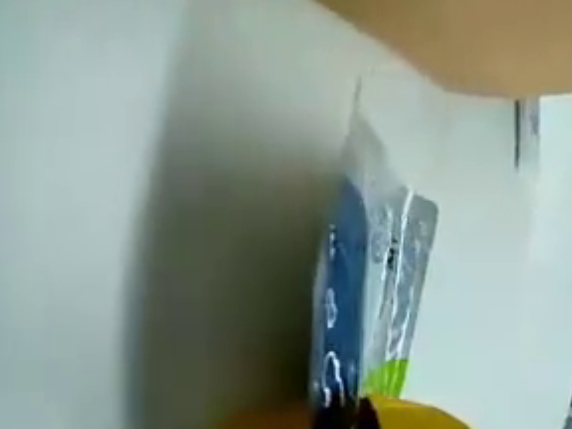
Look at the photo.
Say which is nearer to the lens: the point at (261, 151) or the point at (26, 136). Use a full sentence.
In the comparison between the point at (261, 151) and the point at (26, 136), the closer to the camera is the point at (26, 136).
What distance separates the point at (151, 342) from the camera, in meters? No need to be exact. Use a full sentence.
Relative to the camera, the point at (151, 342) sits at a depth of 0.09 m.
From this vantage point, how far off is the point at (483, 18), in meters? No need to be exact. Use a full sentence.
The estimated depth of the point at (483, 18) from the camera is 0.11 m.
The point at (40, 48) vs the point at (175, 183): is the first one nearer the camera?
yes
Q: distance between the point at (261, 151) and the point at (151, 342), in meters? No need to be exact. Use a full sentence.
A string stretched from the point at (261, 151) to the point at (151, 342) would measure 0.05 m.
